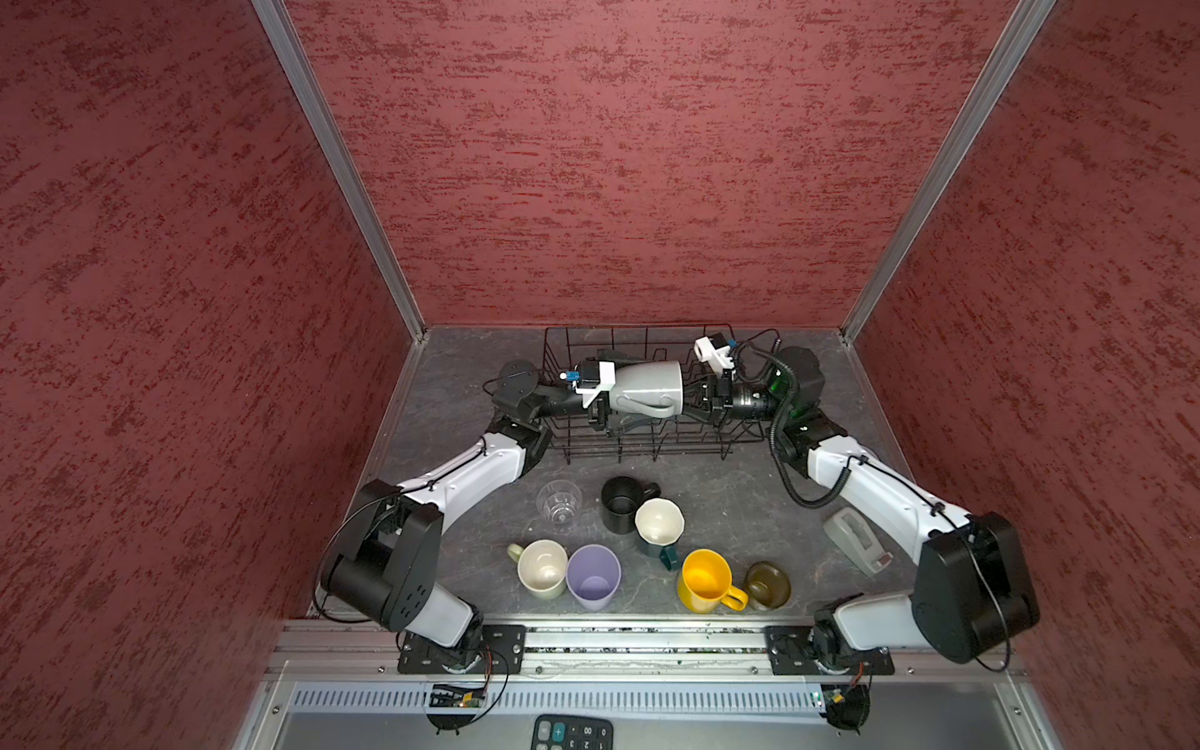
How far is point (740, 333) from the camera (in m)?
1.31
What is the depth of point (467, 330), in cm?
123.6
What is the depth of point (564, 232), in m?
1.04
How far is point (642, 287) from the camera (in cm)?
116.2
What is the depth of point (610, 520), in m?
0.87
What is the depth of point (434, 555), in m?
0.47
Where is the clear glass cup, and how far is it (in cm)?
(559, 503), 91.5 cm
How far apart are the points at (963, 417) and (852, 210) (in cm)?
48.8
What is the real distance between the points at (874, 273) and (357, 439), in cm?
127.8
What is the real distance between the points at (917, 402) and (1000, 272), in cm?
31.8
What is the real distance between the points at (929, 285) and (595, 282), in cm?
75.0
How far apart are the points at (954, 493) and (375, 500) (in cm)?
102.1
